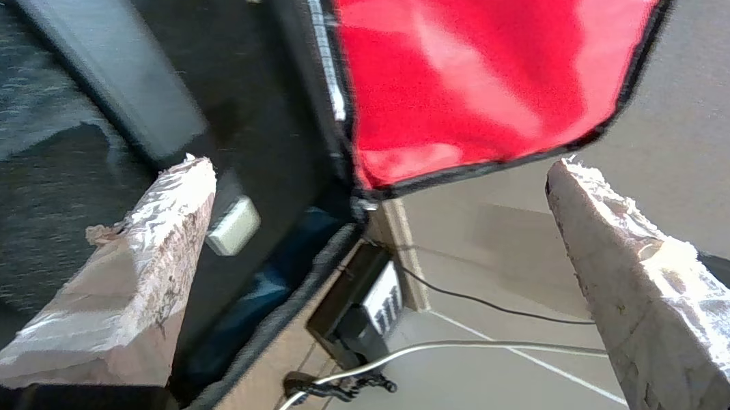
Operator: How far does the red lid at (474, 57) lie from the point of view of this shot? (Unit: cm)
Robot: Maybe 25.5 centimetres.
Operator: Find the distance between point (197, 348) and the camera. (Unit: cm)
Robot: The depth is 24.8 centimetres.
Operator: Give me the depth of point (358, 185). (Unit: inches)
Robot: 11.9 inches.
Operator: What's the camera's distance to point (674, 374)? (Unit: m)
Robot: Maybe 0.077 metres.
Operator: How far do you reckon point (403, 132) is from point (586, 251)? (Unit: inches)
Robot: My estimate is 7.5 inches.
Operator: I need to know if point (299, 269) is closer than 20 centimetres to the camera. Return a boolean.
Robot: False
